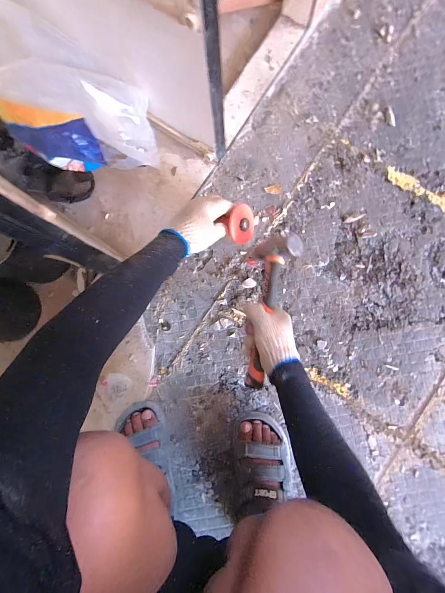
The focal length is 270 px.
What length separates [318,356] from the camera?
1.962 feet

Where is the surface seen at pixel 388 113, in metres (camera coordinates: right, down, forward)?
(0.405, -0.447, 0.650)

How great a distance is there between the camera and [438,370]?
1.920 ft

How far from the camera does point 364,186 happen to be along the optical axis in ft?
2.076

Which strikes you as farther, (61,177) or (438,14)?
(438,14)

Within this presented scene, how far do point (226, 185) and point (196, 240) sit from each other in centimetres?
24.9

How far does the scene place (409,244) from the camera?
2.003 ft

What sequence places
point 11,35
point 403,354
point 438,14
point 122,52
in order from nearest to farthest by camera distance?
point 11,35, point 122,52, point 403,354, point 438,14

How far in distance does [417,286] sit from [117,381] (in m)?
0.712

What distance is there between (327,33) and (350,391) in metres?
0.889

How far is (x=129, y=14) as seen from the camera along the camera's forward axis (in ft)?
1.559

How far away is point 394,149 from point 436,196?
14.8 centimetres

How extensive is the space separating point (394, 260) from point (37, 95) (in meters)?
0.716

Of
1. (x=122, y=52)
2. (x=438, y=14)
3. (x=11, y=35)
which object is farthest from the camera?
(x=438, y=14)

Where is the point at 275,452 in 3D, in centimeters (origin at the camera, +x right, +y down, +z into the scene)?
(10.6, 31.5, 53.7)

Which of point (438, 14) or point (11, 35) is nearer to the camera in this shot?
point (11, 35)

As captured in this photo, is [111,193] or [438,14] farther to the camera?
[438,14]

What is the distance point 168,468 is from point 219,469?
0.107m

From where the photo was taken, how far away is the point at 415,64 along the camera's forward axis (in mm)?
658

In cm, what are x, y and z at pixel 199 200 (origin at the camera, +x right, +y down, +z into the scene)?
(-4.3, -18.1, 50.1)

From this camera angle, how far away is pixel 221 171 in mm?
650

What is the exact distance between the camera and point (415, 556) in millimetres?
548

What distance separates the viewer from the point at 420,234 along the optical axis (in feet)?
2.010
